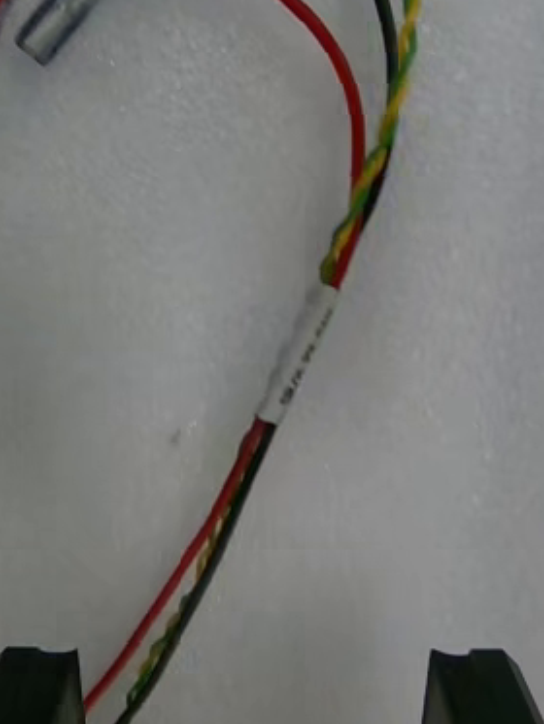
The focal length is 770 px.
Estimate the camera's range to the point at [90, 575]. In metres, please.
Somewhere near 0.137 m.
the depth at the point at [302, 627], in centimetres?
About 14.6 cm from the camera.
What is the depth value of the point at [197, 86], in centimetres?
Close to 10.8 cm.
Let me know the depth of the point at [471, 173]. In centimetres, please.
Approximately 11.7 cm.
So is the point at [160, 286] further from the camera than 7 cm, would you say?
Yes
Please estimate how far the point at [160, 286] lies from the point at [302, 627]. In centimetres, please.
It comes to 7.1 cm.
